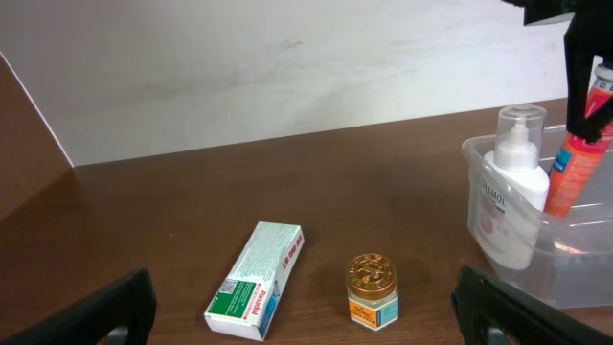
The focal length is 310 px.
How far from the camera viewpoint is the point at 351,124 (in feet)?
2.03

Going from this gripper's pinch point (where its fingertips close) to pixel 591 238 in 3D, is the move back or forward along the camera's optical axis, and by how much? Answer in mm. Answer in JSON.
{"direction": "forward", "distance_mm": 102}

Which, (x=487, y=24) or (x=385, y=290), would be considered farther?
(x=487, y=24)

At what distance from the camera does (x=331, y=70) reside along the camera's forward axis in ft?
1.87

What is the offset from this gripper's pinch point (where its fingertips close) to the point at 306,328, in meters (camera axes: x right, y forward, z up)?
(-0.001, 0.168, -0.098)

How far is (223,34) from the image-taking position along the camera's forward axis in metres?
0.54

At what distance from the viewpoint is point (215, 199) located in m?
0.47

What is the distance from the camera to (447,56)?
55.2 cm

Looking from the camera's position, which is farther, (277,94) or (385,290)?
(277,94)

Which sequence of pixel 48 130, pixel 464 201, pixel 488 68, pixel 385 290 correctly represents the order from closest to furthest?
1. pixel 385 290
2. pixel 464 201
3. pixel 488 68
4. pixel 48 130

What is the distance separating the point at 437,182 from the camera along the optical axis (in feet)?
1.36

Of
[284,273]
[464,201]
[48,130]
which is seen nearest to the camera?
[284,273]

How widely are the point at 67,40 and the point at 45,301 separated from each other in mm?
457

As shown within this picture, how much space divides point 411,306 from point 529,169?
0.15 meters

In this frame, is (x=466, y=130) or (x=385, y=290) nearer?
(x=385, y=290)

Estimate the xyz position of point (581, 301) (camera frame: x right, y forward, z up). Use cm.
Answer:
(21.2, 23.8, -9.9)

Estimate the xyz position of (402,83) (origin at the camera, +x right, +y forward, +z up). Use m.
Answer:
(0.176, 0.578, 0.167)

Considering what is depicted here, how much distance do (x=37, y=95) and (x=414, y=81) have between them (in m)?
0.72

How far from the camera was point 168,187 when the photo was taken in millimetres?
524

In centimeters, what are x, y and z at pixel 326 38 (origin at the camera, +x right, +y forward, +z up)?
(3.1, 54.3, 23.5)

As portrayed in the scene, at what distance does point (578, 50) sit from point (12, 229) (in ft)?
2.40

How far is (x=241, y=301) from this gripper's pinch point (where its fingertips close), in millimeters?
189

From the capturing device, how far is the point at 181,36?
21.47 inches

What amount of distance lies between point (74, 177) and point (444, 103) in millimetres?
754

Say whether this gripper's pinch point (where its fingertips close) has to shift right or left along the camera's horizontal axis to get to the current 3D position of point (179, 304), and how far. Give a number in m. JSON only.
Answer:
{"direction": "left", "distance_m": 0.127}

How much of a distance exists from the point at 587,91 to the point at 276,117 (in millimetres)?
473

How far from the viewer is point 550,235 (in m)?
0.20
